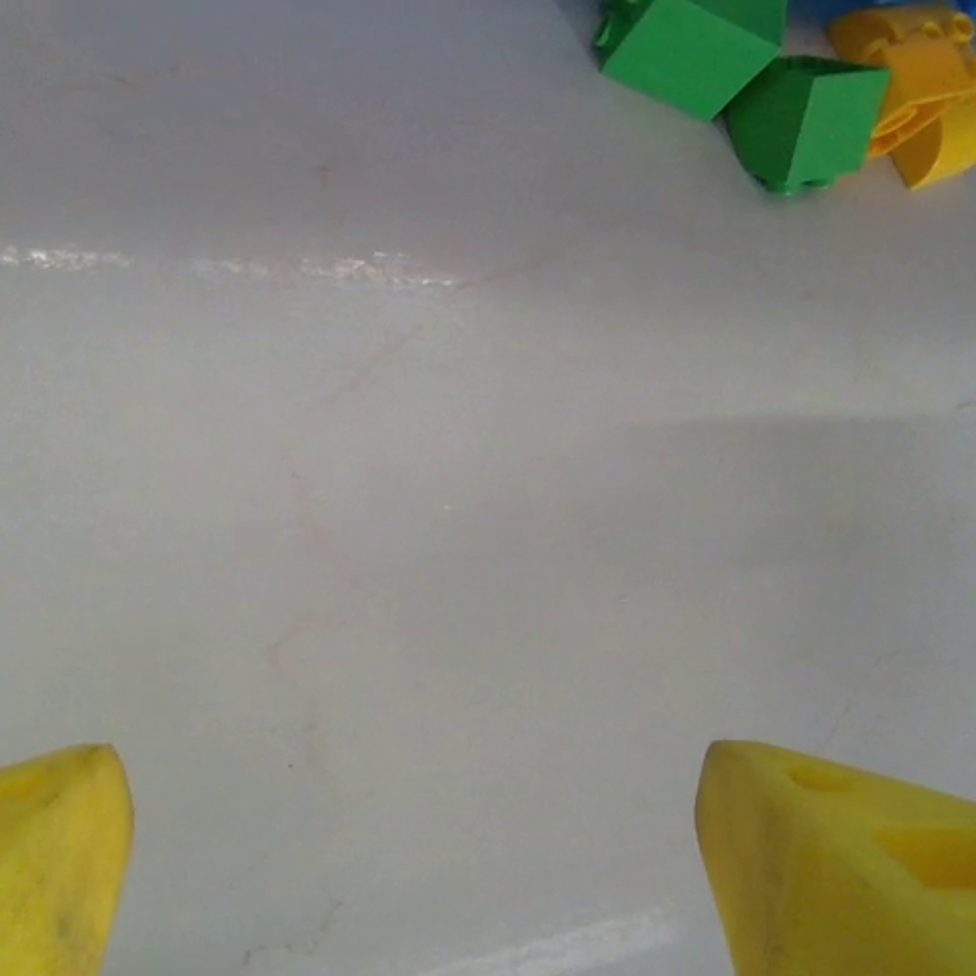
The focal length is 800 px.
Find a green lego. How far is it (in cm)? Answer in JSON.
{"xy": [802, 120], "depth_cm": 21.9}
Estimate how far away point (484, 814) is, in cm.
17.5
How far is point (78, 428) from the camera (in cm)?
16.7
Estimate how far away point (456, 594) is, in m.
0.185
